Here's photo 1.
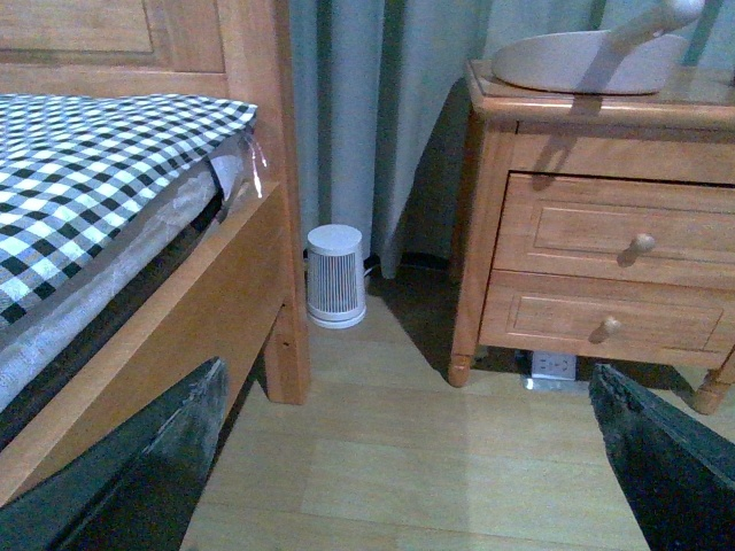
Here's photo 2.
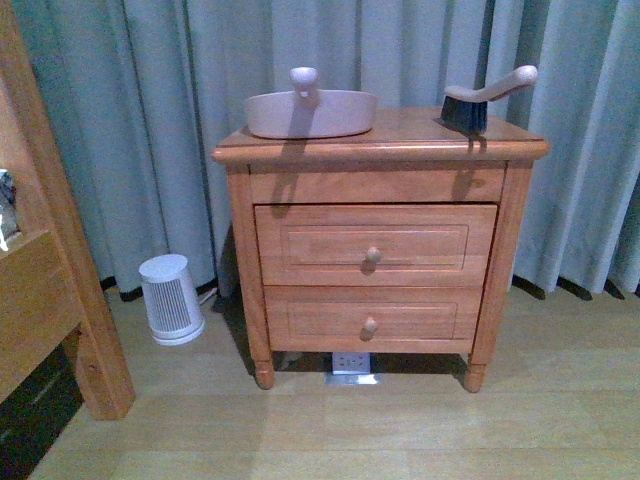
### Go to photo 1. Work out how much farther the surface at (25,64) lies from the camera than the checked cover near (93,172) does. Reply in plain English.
Along the optical axis, the surface at (25,64) is offset behind the checked cover near (93,172) by 23.7 cm.

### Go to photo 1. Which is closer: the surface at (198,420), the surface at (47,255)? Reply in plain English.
For the surface at (198,420) versus the surface at (47,255), closer to the camera is the surface at (198,420).

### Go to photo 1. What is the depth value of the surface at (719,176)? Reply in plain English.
The depth of the surface at (719,176) is 56.0 cm.

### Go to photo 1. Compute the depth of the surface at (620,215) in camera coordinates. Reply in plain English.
The surface at (620,215) lies at roughly 60.6 cm from the camera.

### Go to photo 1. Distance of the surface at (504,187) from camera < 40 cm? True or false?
False.

